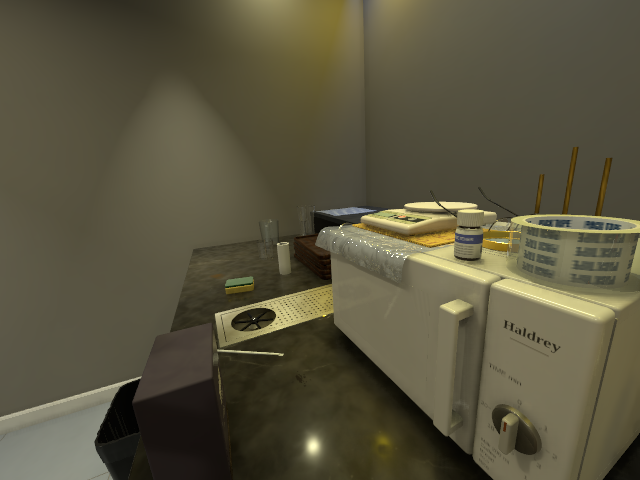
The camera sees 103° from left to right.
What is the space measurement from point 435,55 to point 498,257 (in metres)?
1.326

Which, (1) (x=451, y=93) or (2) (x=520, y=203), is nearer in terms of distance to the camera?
(2) (x=520, y=203)

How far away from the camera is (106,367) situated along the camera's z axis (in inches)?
59.09

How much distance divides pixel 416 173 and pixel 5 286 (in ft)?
7.268

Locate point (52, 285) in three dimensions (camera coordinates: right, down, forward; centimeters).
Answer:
(-140.6, 23.9, 133.0)

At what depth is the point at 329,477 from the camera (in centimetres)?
32.5

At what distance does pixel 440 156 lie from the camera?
1.288 meters

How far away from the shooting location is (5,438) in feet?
4.388

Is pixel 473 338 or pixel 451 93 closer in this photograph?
pixel 473 338

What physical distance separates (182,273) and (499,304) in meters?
1.670

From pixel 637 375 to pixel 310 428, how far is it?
40.1 cm

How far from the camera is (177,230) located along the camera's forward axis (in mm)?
1506

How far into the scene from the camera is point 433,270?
32.5cm

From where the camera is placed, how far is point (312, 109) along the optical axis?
1.676 meters

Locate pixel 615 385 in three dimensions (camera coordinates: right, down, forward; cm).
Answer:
(27.9, 13.7, 23.9)

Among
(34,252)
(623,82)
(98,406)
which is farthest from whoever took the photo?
(98,406)

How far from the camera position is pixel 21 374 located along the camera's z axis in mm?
1352

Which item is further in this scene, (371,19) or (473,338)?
(371,19)

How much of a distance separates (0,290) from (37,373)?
0.494 meters

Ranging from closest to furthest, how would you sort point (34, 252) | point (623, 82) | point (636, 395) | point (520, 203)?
point (636, 395), point (623, 82), point (520, 203), point (34, 252)

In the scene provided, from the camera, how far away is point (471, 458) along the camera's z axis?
1.103 feet

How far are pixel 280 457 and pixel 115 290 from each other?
5.112ft

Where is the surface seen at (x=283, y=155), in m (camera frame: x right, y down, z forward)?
(-0.239, -0.554, 1.661)
